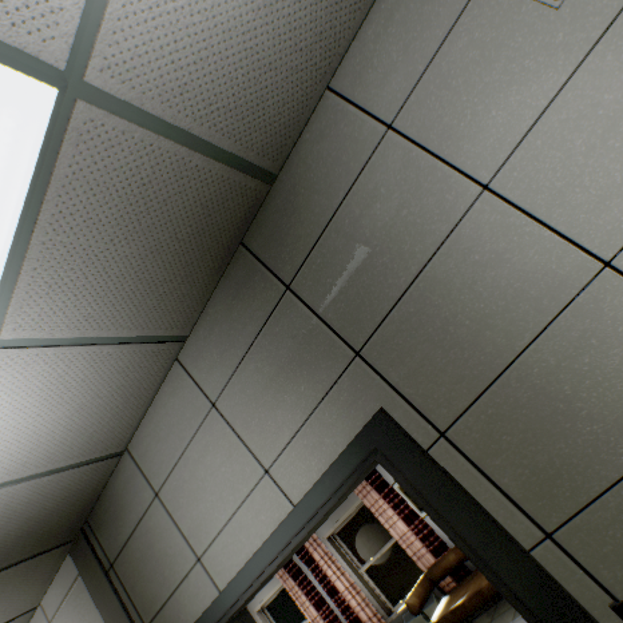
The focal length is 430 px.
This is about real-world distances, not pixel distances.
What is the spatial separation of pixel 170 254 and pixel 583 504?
190 cm

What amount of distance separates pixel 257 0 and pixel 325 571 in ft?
27.1

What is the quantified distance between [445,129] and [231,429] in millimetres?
1732

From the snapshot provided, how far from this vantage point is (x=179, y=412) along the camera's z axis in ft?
8.21

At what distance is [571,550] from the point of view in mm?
1420

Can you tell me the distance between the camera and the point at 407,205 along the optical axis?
1.80 meters

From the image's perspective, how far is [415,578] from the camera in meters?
6.81

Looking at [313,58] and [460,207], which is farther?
[313,58]

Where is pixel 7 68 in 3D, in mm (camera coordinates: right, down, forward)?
(-806, -634, 1189)

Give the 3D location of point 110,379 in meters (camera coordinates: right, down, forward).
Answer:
(-1.06, 0.36, 2.22)

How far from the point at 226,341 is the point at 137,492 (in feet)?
4.30

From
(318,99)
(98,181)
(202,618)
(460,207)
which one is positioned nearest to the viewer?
(98,181)

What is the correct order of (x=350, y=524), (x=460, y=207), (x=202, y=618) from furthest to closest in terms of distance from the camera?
(x=350, y=524), (x=202, y=618), (x=460, y=207)

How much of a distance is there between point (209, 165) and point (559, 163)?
1.30 meters

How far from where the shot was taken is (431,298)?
1.73 meters

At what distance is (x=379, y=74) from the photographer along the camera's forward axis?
1887 millimetres

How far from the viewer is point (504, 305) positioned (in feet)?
5.18

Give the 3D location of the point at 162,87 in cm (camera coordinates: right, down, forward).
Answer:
(-50, -74, 150)

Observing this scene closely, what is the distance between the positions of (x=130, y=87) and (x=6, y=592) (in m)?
3.52

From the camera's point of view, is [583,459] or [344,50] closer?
[583,459]

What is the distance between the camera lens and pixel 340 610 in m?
7.19

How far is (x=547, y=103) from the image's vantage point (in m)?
1.54

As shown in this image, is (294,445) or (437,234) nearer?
(437,234)
